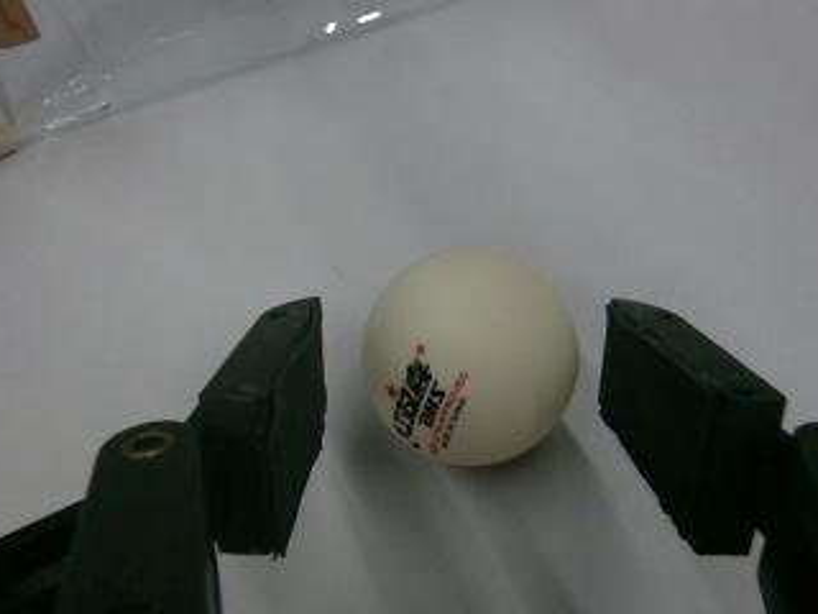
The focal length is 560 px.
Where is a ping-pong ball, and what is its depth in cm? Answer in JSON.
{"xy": [469, 338], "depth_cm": 8.7}
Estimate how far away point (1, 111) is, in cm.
15.7
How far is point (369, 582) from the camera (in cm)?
10.3
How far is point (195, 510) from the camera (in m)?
0.053
